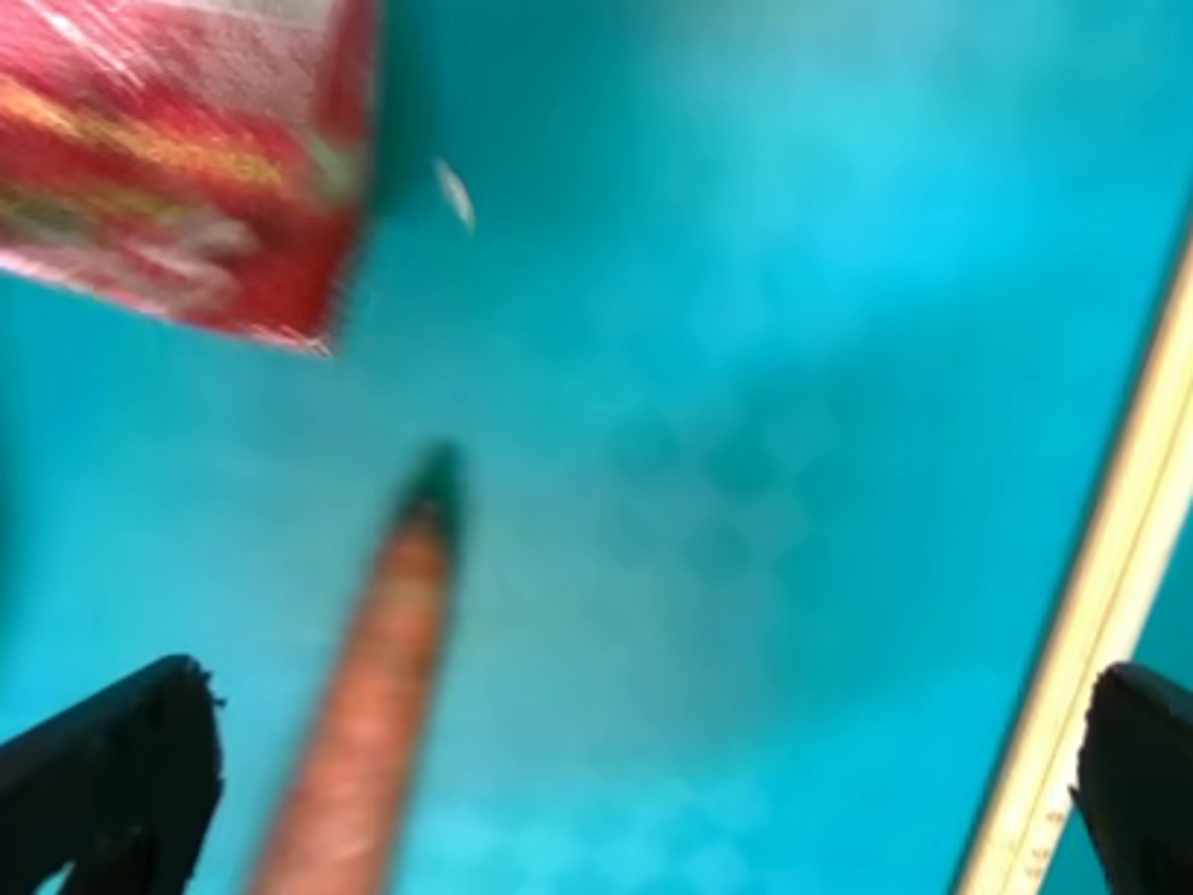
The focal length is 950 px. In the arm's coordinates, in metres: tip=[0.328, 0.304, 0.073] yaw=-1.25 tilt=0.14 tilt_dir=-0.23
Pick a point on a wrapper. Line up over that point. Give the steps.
Wrapper: pixel (54, 27)
Where the gripper would land: (616, 437)
Error right in the image: about -0.080 m
Error up in the image: about 0.067 m
Image right, in the arm's axes = (cos(yaw), sin(yaw)) = (cos(-1.25), sin(-1.25)) = (0.315, -0.949)
Image up, in the arm's axes = (-sin(yaw), cos(yaw)) = (0.949, 0.315)
Move = error right * image right + error up * image up = -0.080 * (0.315, -0.949) + 0.067 * (0.949, 0.315) = (0.038, 0.097) m
Goal = tip + move = (0.328, 0.304) + (0.038, 0.097) = (0.366, 0.401) m
Length of the move = sqrt(0.038^2 + 0.097^2) = 0.104 m
Lined up before the move (within 0.02 m)? 0.104 >= 0.02, so no
